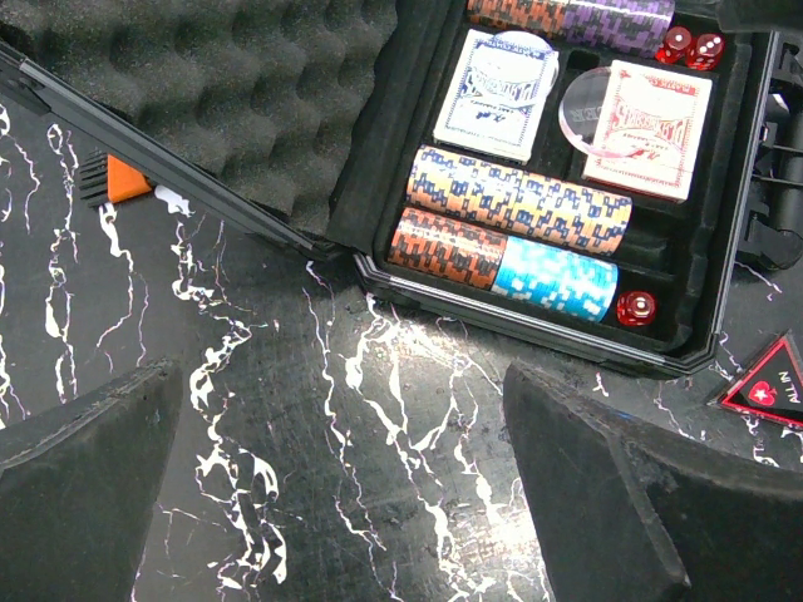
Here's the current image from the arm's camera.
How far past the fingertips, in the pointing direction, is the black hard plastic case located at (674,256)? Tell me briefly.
I'd say 16.4 cm.

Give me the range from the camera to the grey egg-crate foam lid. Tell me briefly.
It's about 28.2 cm away.

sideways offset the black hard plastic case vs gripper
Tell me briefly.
About 21.1 cm right.

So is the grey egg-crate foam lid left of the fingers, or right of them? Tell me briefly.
Confirmed: left.

